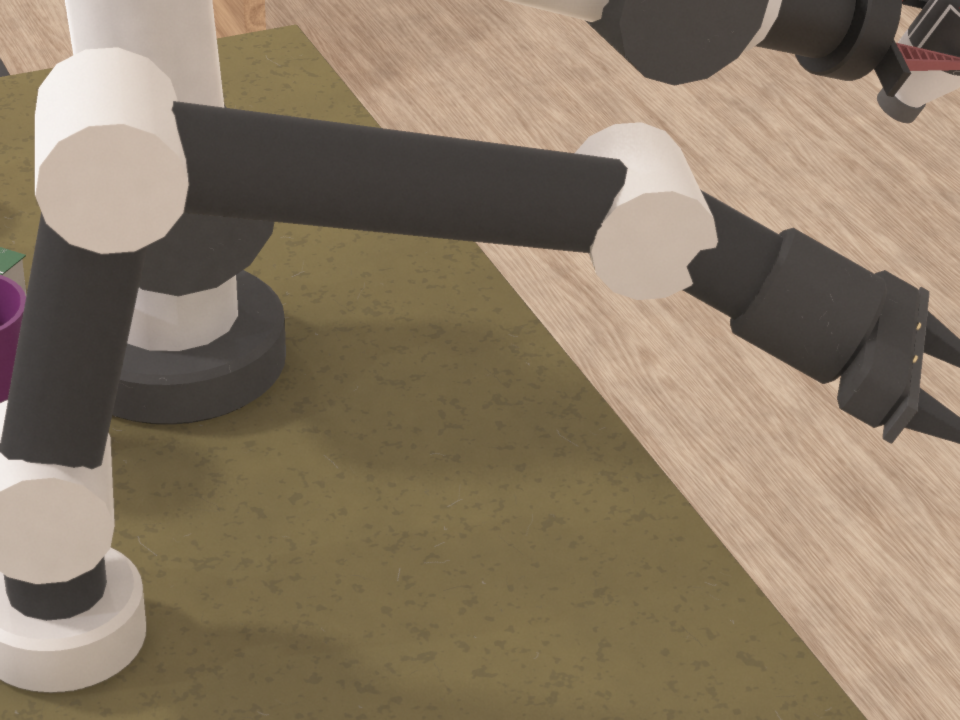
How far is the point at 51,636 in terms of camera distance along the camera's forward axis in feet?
3.547

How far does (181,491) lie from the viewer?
4.037 feet

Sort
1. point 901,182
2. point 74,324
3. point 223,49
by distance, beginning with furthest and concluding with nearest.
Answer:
point 901,182 → point 223,49 → point 74,324

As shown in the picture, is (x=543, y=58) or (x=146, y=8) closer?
(x=146, y=8)

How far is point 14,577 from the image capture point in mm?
1058

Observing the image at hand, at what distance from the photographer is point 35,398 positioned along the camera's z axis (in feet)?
3.345

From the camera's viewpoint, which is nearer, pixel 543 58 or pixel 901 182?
pixel 901 182

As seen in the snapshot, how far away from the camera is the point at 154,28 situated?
1161mm

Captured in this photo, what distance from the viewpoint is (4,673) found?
3.594 feet

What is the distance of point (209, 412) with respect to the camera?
4.190 ft

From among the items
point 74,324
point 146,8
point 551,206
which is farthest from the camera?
point 146,8

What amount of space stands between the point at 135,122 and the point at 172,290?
307mm

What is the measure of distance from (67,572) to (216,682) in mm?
99

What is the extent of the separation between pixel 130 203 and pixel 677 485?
187.1 centimetres

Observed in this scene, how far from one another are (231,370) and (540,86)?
2396 millimetres

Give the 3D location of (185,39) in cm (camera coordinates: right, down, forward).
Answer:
(-15.5, -16.9, 117.5)

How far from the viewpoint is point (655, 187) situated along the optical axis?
1.096 meters

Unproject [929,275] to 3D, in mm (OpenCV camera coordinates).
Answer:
(639, -120, 3173)

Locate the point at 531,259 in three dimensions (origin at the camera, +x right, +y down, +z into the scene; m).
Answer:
(0.074, -0.143, 3.187)

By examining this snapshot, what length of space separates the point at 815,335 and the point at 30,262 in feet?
1.791

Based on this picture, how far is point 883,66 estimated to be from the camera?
138.7cm

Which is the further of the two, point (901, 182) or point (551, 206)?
point (901, 182)

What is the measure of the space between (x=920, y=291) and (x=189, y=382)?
1.339 feet
